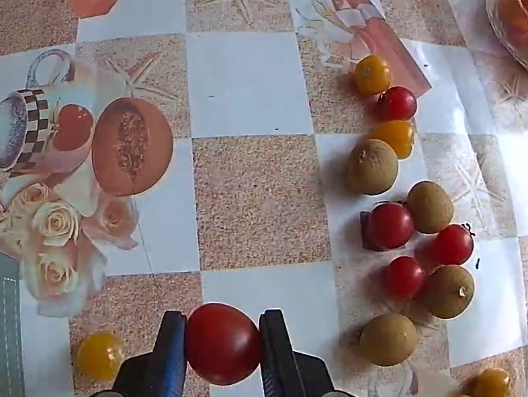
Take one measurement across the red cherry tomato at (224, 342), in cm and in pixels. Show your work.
Real size ≈ 2.3 cm
Opposite edges: (224, 304), (224, 385)
Size in the image = 385 − 304 = 81 px
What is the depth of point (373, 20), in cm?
23.1
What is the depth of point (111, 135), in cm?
20.3
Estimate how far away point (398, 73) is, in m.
0.223
